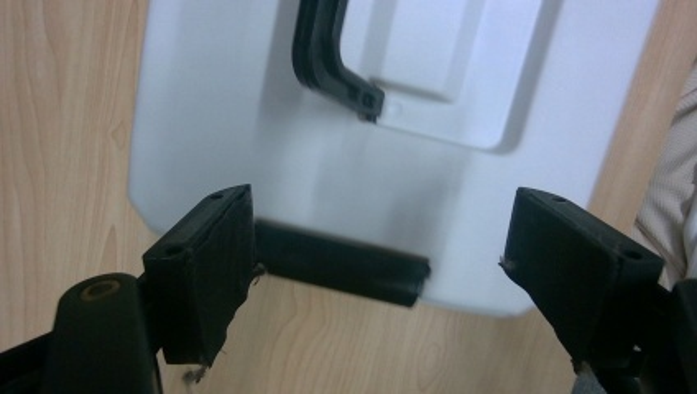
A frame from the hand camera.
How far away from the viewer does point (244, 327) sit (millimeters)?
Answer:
Looking through the camera, point (244, 327) is about 301 millimeters away.
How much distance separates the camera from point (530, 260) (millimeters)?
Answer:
Point (530, 260) sits 91 millimeters from the camera.
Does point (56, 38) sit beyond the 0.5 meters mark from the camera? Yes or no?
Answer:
No.
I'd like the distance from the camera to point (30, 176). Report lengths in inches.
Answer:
The depth of point (30, 176) is 11.3 inches.
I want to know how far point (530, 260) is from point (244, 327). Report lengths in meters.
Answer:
Point (530, 260) and point (244, 327) are 0.267 meters apart.
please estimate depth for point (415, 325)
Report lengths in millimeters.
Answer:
Point (415, 325) sits 295 millimeters from the camera.
